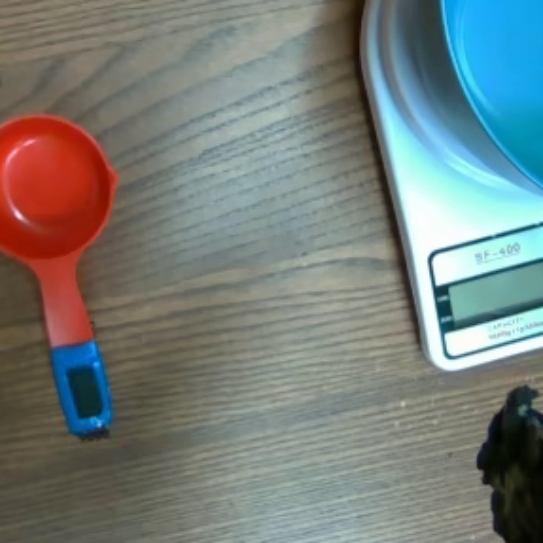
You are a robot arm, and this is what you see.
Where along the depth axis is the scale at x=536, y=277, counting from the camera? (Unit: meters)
0.293 meters.
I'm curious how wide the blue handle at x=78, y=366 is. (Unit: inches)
0.9 inches.
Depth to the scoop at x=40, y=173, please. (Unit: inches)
11.4 inches.
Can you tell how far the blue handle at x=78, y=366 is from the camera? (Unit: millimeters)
284 millimeters.
